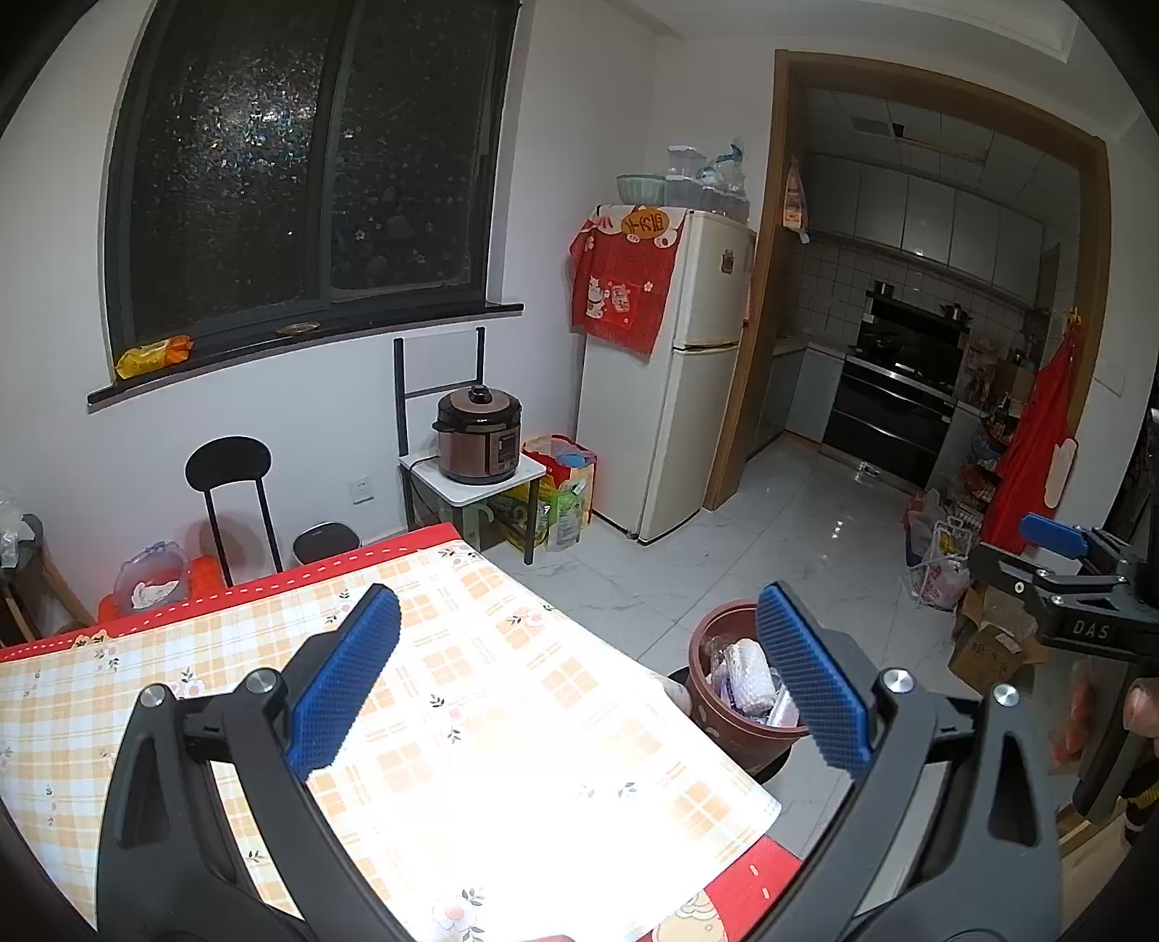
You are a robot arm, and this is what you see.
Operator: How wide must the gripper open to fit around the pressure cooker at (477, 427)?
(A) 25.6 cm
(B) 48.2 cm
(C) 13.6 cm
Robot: A
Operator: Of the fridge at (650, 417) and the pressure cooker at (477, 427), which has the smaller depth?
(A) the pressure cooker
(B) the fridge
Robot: A
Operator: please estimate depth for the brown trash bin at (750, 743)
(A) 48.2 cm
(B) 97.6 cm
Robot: A
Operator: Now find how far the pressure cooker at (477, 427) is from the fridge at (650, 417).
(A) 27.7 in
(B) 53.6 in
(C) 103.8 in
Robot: A
